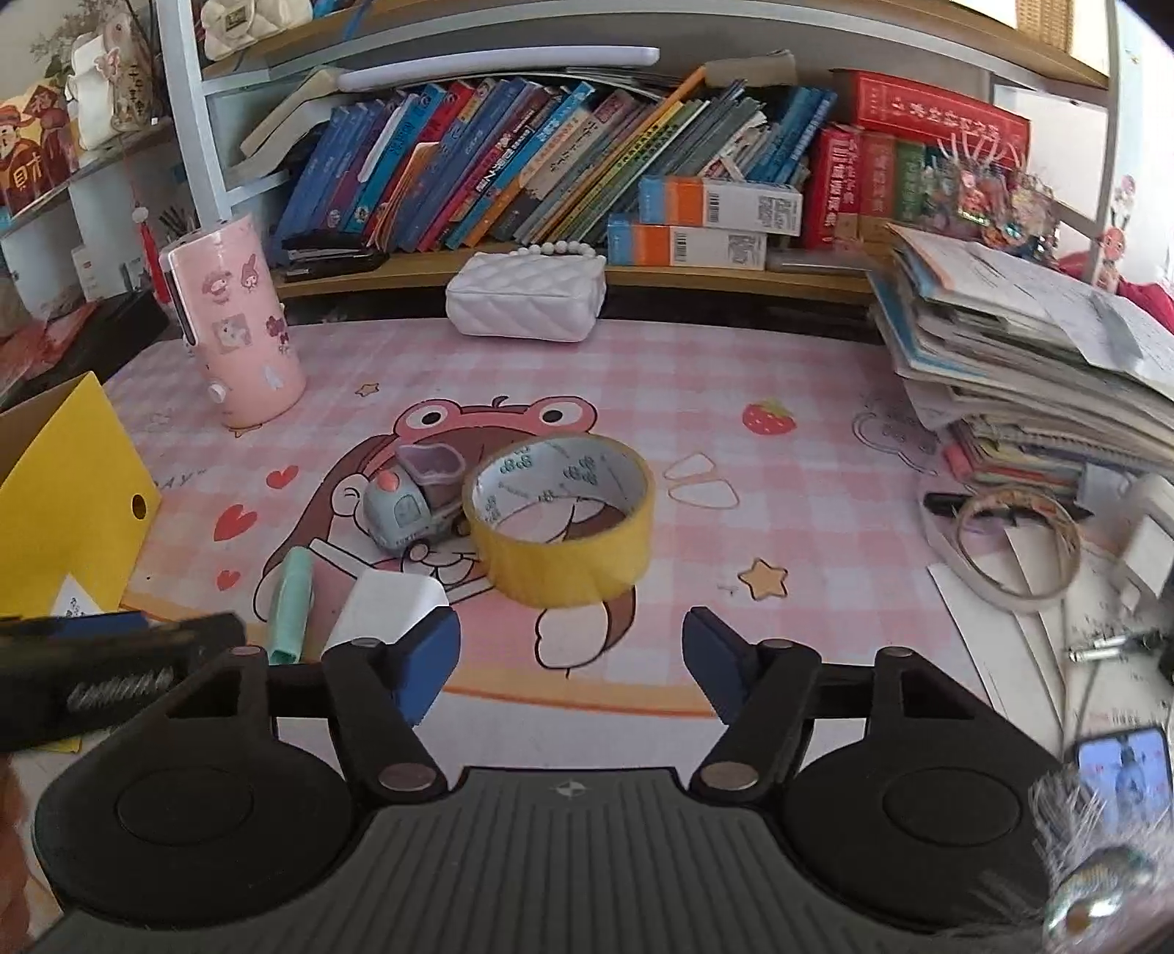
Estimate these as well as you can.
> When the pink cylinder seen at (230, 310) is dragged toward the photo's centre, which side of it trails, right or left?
left
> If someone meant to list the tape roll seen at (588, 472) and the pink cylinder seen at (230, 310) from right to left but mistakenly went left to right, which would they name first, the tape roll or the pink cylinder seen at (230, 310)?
the pink cylinder
